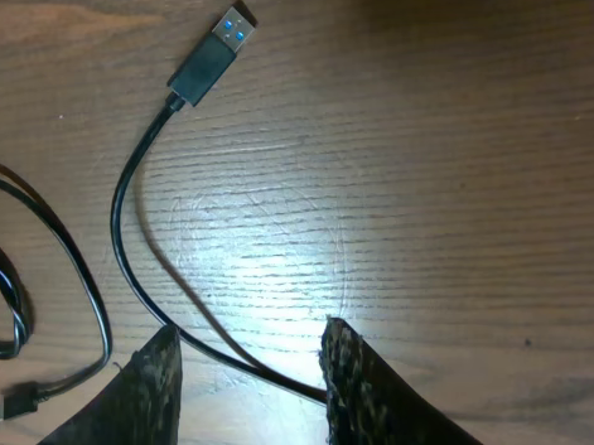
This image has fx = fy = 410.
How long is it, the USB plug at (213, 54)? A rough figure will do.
0.04 m
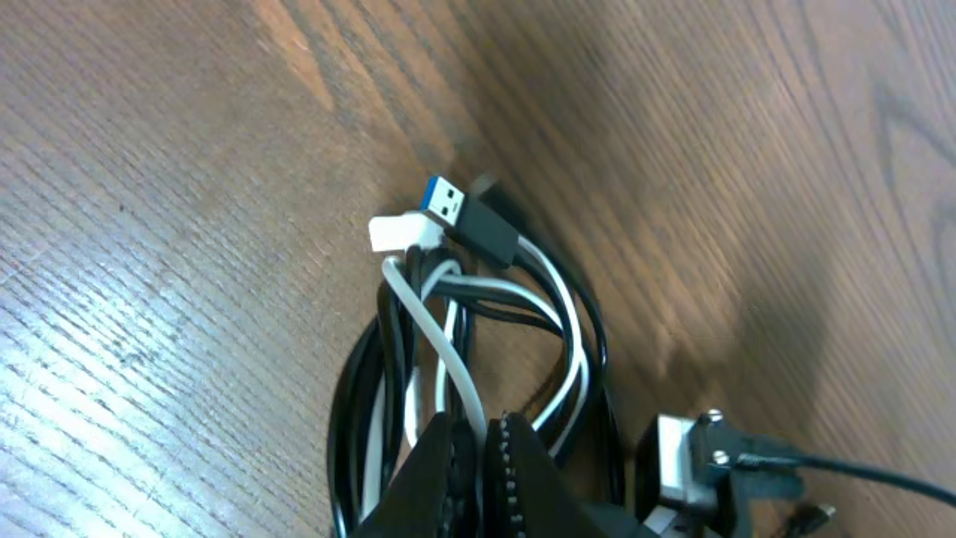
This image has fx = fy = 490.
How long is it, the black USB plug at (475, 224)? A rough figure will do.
0.04 m
